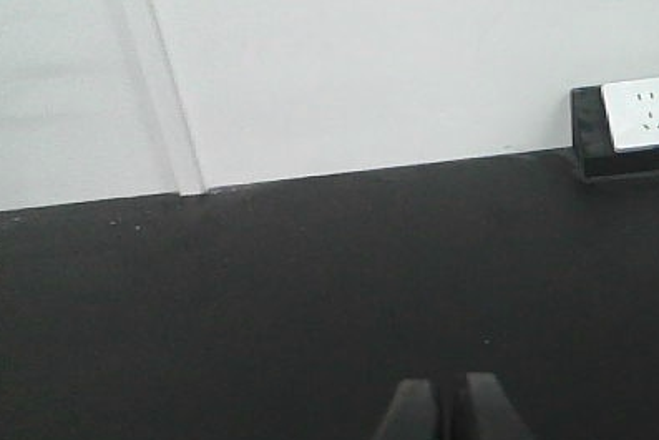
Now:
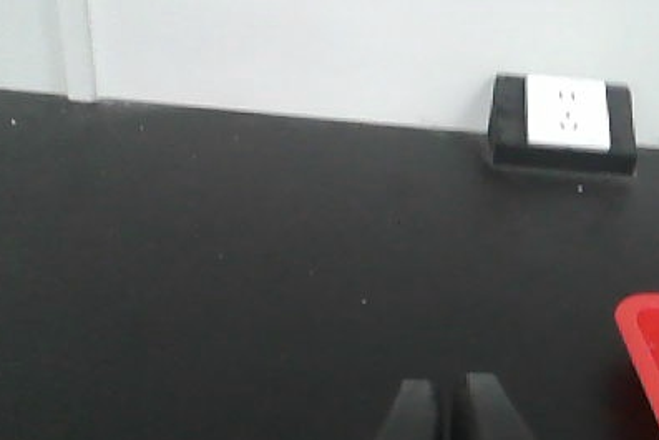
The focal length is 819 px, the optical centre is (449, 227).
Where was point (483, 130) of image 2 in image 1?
[569, 146]
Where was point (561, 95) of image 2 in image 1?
[640, 97]
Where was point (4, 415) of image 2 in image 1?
out of view
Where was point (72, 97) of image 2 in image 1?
[183, 192]
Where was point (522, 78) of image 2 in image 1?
[597, 89]
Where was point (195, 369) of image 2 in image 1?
[343, 434]
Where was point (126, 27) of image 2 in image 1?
[220, 119]
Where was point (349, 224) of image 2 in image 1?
[457, 266]
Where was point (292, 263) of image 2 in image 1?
[412, 314]
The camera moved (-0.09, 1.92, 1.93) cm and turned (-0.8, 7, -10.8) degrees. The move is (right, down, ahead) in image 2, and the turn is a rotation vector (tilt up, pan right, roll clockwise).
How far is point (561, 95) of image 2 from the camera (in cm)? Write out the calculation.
Same point in image 1: (640, 97)
Lens distortion: small
Corrected for the turn = (640, 97) rotated by (0.8, -7, 10.8) degrees = (559, 116)
Shift in y = 116 - 95 = 21 px
Pixels from centre = 116 - 227 = -111 px
Depth = (focal length × move down - pixels from centre × move ahead) / shift = (819 × 1.92 - (-111) × 1.93) / 21 = (1572.48 - (-214.23)) / 21 = 1786.71 / 21 = 85.1 cm
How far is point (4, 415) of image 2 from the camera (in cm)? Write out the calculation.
Same point in image 1: out of view, so can't triangulate
Depth ≈ 45.4 cm
